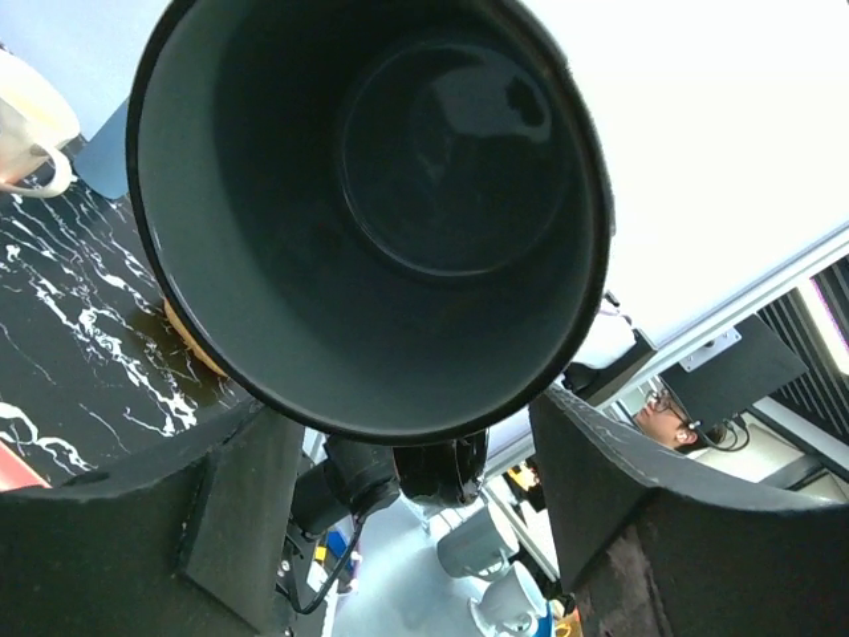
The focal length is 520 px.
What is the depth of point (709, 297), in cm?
84.5
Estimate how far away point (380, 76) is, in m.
0.135
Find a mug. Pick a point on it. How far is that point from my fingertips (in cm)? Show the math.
Where the fingertips would meet: pixel (419, 390), depth ≈ 14.9 cm
Mug: pixel (479, 550), depth ≈ 77.4 cm
Ahead = object depth - fingertip depth = 77.4 - 14.9 = 62.5 cm
Right of the fingertips ≈ 8.2 cm
Down from the fingertips ≈ 32.1 cm
Distance = √(ahead² + right² + down²) = √(62.5² + 8.2² + 32.1²) = 70.7 cm
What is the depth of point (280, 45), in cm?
10.4
